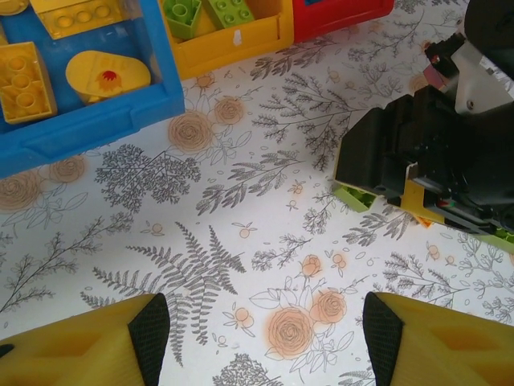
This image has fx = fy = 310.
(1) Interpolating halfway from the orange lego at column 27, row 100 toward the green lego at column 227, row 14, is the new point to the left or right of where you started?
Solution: right
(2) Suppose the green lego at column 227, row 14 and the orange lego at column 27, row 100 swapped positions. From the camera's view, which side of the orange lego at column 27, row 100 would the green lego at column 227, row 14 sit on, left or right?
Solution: left
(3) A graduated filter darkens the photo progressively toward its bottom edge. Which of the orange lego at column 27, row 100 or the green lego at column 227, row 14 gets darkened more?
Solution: the orange lego
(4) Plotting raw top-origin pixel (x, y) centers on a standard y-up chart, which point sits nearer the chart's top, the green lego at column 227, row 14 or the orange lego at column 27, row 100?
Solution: the orange lego
